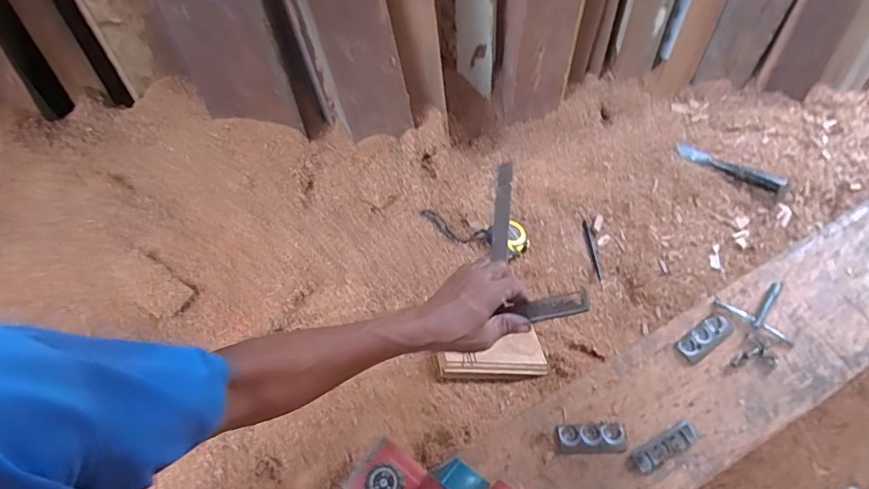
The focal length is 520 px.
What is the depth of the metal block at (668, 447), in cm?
62.3
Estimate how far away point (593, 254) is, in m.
0.94
